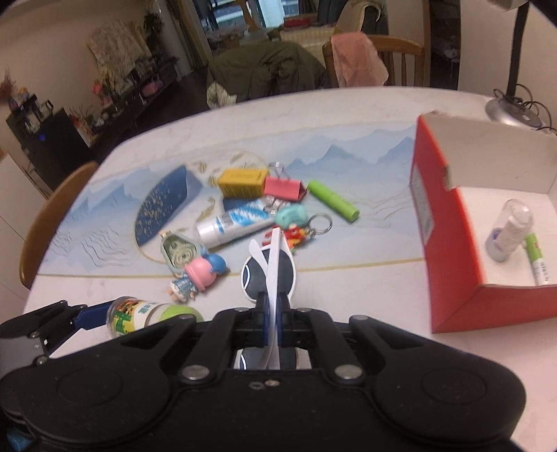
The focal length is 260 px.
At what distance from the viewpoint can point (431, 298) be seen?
0.739 feet

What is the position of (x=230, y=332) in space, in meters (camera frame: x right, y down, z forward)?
(-0.014, 0.032, 0.082)

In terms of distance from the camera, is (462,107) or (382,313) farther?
(462,107)

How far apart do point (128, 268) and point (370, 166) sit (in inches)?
15.87

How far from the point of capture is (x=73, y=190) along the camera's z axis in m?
0.620

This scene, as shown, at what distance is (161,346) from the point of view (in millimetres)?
67

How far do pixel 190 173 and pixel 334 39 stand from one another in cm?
89.2

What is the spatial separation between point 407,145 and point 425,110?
160 millimetres

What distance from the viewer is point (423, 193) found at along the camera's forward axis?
0.257 meters

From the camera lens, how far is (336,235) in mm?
306

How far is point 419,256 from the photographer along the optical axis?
0.858ft

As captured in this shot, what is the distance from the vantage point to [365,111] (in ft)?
1.511

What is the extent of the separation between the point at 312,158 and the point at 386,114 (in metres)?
0.207

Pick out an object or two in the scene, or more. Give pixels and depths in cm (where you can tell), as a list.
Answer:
- green-and-white stick [536, 259]
- yellow box [244, 181]: 35.5 cm
- green tape dispenser [179, 254]: 32.8 cm
- small clear bottle [510, 229]
- table [348, 296]: 25.7 cm
- white-framed sunglasses [270, 268]: 15.0 cm

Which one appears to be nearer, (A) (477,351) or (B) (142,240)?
(A) (477,351)

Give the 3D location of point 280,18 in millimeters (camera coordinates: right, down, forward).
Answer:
(124, -3895, 3367)

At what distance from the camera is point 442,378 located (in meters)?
0.047

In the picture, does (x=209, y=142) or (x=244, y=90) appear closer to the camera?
(x=209, y=142)
